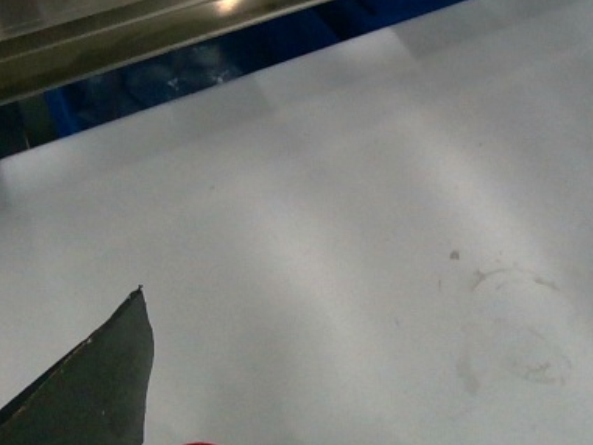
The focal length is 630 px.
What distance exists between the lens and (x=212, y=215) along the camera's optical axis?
355mm

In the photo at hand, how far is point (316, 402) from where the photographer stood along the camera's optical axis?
0.303 meters

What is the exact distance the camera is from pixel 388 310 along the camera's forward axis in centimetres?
32.6

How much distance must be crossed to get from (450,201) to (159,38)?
0.183 metres

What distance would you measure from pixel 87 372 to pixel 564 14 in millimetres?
459

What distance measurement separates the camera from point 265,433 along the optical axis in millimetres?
296

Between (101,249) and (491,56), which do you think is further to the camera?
(491,56)

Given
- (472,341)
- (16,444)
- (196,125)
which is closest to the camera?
(16,444)

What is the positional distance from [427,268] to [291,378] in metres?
0.094

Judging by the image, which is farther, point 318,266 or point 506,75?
point 506,75

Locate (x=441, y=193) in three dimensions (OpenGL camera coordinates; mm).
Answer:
(86, 17, -363)

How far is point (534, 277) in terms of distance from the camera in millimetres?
335

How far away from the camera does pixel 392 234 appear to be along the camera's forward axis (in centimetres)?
34.9

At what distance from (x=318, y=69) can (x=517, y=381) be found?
9.11 inches

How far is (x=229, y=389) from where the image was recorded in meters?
0.307

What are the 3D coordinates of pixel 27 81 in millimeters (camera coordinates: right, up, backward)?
(-123, 65, -294)

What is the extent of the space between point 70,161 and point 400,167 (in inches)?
7.63

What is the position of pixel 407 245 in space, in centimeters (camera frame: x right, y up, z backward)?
(6.2, -1.2, -34.6)

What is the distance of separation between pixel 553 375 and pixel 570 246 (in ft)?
0.258

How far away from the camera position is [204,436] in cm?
29.6

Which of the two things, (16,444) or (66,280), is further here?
(66,280)

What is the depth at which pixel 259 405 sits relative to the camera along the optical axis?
0.303m

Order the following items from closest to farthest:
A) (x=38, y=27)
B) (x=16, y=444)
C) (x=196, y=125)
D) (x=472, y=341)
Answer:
(x=16, y=444), (x=38, y=27), (x=472, y=341), (x=196, y=125)
